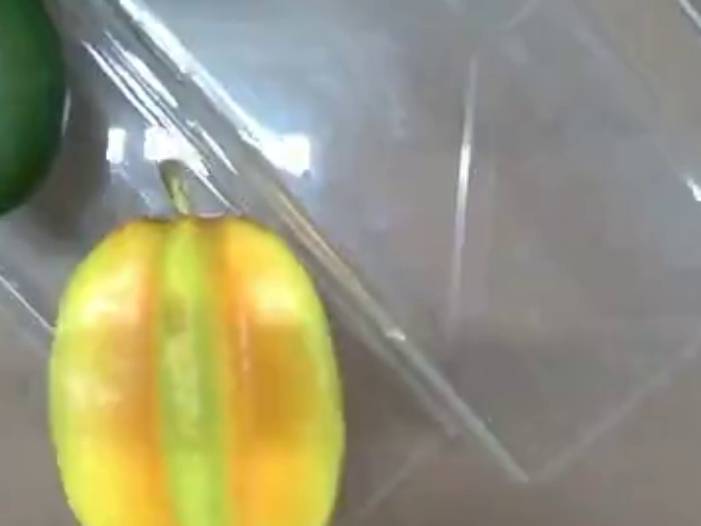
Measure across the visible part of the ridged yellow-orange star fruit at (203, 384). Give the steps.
Real span: about 7.0 cm
Opposite edges: (49, 402), (337, 370)
Apparent span = sqrt((337 - 49)^2 + (402 - 370)^2) = 290 px
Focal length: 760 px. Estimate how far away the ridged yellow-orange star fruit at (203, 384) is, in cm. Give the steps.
Distance from the camera = focal length * real span / apparent span = 760 * 7.0 / 290 = 18.3 cm
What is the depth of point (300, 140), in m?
0.250
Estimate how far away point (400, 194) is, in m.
0.254
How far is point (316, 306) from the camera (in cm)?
18.9
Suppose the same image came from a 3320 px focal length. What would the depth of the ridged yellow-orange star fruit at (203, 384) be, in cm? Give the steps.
Distance from the camera = focal length * real span / apparent span = 3320 * 7.0 / 290 = 80.1 cm
